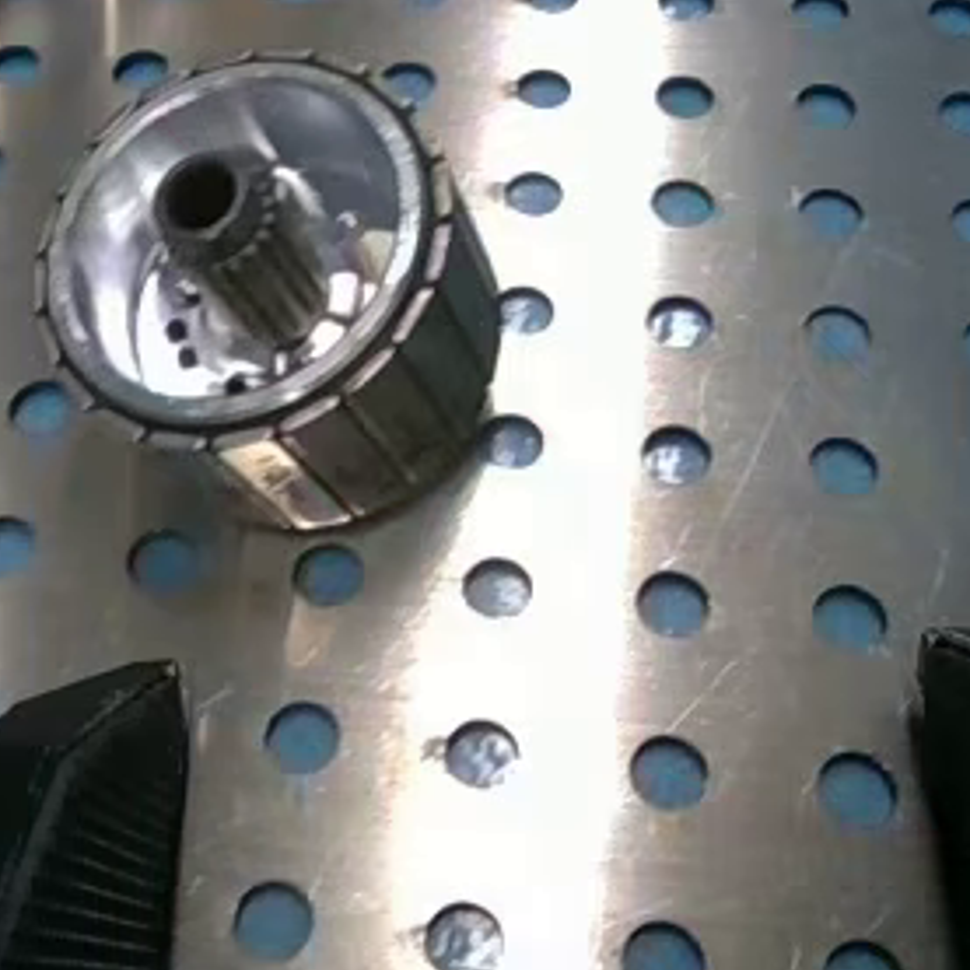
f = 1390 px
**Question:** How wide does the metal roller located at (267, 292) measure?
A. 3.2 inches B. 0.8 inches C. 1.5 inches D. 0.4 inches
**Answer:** C

